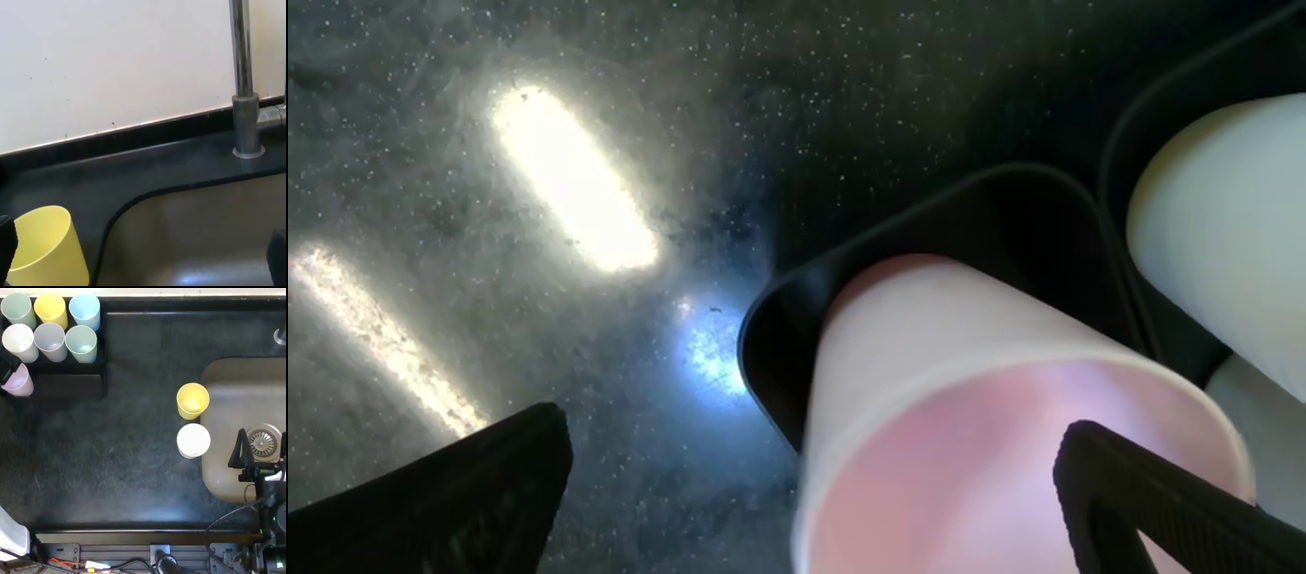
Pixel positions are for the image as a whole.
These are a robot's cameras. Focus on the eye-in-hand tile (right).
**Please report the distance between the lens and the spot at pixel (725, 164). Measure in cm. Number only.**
14.9

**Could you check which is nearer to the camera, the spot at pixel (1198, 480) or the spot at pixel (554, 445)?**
spot at pixel (1198, 480)

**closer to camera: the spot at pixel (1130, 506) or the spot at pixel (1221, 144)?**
spot at pixel (1130, 506)

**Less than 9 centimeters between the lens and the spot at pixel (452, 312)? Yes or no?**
No

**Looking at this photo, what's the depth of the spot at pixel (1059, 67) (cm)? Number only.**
14.6

